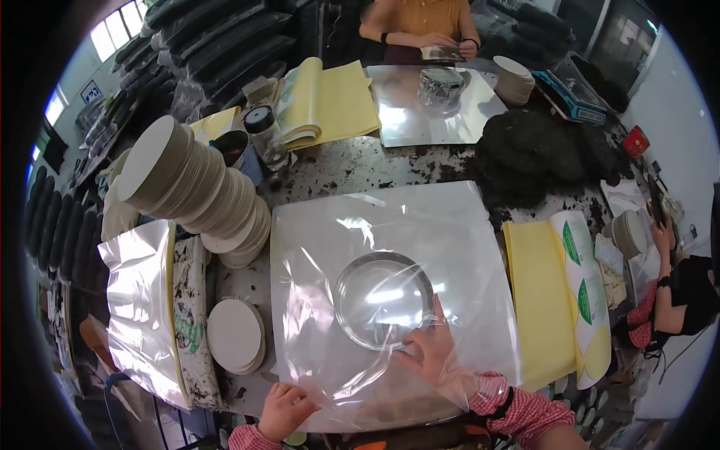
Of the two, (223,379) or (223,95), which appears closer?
(223,379)

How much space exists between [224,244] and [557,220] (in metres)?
0.802

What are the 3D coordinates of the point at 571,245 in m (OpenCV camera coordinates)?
(0.499, 0.027, 0.436)

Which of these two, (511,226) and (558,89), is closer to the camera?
(511,226)

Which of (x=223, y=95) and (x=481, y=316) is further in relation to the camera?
(x=223, y=95)

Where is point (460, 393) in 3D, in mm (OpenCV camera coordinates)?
(134, 254, 289)

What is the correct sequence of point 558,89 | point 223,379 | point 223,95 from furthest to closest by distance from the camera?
point 223,95 → point 558,89 → point 223,379

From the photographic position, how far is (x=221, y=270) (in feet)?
1.579

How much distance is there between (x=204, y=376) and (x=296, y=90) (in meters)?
0.894

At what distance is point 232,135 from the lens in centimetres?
54.1

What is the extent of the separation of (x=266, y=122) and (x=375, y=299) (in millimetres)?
453

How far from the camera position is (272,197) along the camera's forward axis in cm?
55.7

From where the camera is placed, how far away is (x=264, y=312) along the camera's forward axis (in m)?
0.440

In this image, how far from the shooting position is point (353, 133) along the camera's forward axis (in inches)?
25.03

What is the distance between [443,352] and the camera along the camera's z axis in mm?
317

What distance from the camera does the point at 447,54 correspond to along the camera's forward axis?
57.4 cm

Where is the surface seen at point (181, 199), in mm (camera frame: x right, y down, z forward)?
(-288, -52, 246)

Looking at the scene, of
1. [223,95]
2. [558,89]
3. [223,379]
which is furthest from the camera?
[223,95]

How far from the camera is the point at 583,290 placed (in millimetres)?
390

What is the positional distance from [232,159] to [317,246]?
295mm

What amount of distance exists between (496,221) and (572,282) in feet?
0.880

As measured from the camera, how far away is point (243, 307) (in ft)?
1.352

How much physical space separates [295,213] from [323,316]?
0.826 feet
